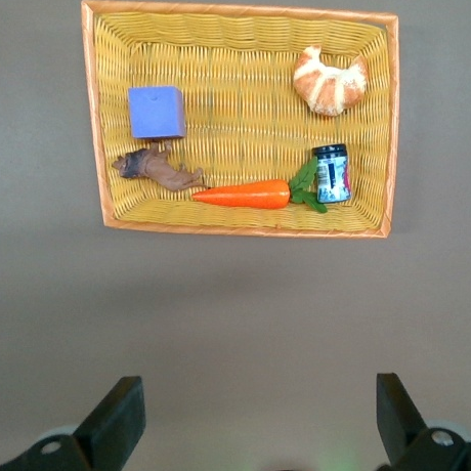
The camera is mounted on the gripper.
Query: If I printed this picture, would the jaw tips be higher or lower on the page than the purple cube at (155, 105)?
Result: Lower
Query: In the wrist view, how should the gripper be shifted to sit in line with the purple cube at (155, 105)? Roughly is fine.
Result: 156mm left, 186mm up
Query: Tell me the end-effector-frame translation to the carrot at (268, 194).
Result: 12mm left, 73mm up, 406mm forward
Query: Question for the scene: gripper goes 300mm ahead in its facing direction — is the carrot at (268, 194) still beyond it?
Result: Yes
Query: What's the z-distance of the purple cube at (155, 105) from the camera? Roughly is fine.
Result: 507mm
